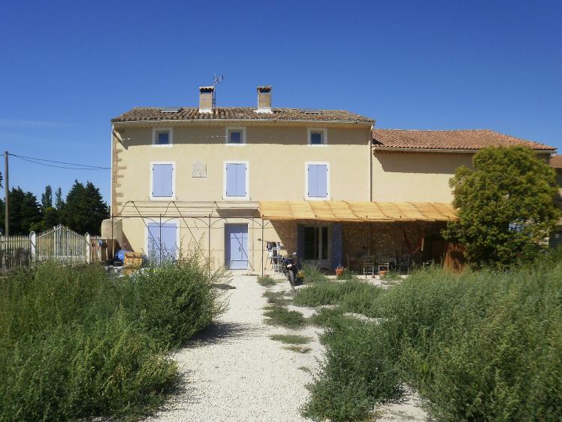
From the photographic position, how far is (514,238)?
14.3 meters

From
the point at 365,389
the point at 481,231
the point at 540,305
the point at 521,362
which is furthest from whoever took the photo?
the point at 481,231

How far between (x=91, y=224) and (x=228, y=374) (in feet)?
122

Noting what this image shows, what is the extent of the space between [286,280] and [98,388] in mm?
11636

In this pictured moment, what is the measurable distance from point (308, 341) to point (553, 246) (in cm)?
1517

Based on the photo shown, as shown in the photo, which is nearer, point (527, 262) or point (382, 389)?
point (382, 389)

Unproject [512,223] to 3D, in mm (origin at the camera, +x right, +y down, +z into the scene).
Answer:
(7345, 381, 14414)

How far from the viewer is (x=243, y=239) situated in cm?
1764

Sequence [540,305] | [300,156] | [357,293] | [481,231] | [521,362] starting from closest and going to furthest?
[521,362]
[540,305]
[357,293]
[481,231]
[300,156]

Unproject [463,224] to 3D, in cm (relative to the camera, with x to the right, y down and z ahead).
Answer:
(609, 45, 1514)

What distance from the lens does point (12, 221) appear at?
131 feet

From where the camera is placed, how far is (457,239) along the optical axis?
16188 mm

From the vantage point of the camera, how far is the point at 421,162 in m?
18.3

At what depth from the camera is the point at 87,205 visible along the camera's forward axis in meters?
39.2

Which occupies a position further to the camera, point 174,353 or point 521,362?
point 174,353

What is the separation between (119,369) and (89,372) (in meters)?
0.33

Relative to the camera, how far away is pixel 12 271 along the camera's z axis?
938 cm

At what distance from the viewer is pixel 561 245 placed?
12422mm

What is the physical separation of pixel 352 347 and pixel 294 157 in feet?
44.3

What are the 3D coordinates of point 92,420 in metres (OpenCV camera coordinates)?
(-1.69, 1.88, 4.09)

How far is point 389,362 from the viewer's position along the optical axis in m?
4.77

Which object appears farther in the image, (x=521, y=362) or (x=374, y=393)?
(x=374, y=393)

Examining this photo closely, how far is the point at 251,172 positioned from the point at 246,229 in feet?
7.20
